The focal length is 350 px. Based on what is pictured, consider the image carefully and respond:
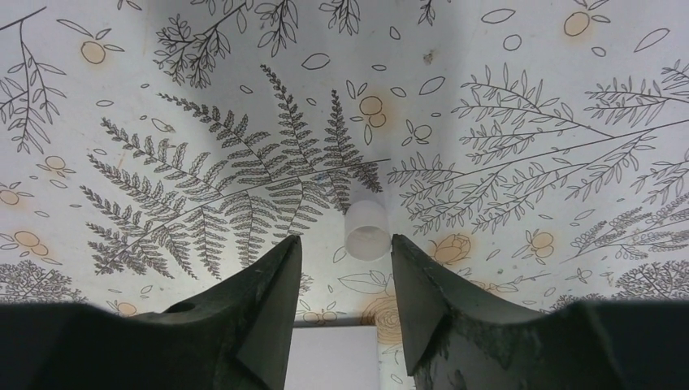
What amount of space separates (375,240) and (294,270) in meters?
0.04

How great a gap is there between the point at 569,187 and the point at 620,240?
0.152 feet

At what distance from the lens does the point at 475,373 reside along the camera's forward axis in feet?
0.19

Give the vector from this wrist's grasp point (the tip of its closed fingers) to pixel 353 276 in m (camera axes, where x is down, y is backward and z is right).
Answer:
(0.022, -0.035, 0.004)

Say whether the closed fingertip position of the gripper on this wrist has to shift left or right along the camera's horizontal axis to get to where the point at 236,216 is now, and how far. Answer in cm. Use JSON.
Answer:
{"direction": "left", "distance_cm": 5.2}

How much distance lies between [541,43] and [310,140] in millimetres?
94

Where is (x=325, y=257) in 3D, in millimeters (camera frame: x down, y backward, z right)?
(30, -178, -11)

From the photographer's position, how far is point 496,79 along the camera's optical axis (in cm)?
13.4

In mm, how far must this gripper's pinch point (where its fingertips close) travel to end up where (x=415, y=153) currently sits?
48

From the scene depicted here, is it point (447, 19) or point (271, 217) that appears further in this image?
point (271, 217)

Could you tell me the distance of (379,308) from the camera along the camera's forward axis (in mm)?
197

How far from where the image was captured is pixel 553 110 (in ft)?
0.46

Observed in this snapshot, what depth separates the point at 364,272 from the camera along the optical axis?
183 millimetres

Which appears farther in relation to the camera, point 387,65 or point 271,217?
point 271,217

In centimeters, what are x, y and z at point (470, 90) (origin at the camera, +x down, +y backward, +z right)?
(-4.2, -13.6, 4.8)

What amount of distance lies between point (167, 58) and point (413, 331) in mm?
129

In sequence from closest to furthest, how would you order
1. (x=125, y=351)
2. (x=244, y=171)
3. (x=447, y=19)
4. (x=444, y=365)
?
(x=125, y=351)
(x=444, y=365)
(x=447, y=19)
(x=244, y=171)

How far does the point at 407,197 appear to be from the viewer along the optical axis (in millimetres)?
161

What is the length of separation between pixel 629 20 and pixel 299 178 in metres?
0.14

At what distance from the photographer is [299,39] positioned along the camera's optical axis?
5.02 inches

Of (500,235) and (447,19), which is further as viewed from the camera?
(500,235)

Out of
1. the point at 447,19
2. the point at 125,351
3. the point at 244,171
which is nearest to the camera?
the point at 125,351

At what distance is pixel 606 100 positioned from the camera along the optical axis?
13.8 centimetres

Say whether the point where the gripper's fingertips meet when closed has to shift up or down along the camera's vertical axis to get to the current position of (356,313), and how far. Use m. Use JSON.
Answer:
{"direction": "down", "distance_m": 0.046}

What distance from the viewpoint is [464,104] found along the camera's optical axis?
0.14m

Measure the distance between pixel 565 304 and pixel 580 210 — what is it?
0.206ft

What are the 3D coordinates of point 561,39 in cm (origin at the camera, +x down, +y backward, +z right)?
(-5.8, -12.7, 7.8)
